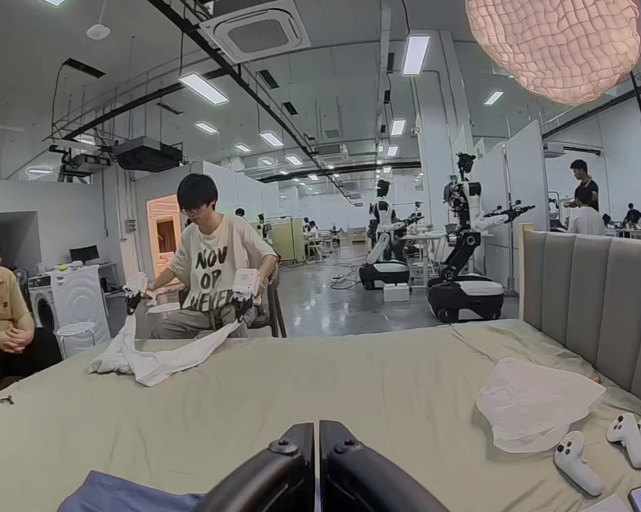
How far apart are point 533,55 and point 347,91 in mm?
6786

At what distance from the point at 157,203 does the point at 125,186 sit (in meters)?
1.028

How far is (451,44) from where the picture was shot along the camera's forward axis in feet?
17.516

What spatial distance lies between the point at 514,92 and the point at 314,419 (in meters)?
8.329

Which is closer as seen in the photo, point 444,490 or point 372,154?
point 444,490

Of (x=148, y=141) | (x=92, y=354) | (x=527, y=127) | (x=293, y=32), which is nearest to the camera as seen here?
(x=92, y=354)

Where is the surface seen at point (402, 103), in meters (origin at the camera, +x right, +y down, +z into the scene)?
(1.878, -3.572, 6.540)

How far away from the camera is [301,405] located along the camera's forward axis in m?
0.678

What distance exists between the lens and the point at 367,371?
2.697 feet

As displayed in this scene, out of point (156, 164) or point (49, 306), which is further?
point (156, 164)

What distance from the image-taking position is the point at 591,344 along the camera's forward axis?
0.607 meters

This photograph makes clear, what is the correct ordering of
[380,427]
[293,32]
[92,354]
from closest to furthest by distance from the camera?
[380,427] → [92,354] → [293,32]

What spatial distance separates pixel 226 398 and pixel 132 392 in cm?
32.3

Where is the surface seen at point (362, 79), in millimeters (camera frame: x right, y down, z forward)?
(975, -4156, 6533)

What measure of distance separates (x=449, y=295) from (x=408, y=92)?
5544mm

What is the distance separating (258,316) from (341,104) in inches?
279.29

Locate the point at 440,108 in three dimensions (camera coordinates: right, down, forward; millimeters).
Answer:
(2429, -3085, 5639)

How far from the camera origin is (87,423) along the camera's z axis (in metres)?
0.568

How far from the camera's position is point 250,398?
2.386ft

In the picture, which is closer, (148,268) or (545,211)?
(545,211)

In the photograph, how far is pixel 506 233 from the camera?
328.0cm

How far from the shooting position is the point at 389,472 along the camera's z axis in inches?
2.50

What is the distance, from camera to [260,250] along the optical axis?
1.639m
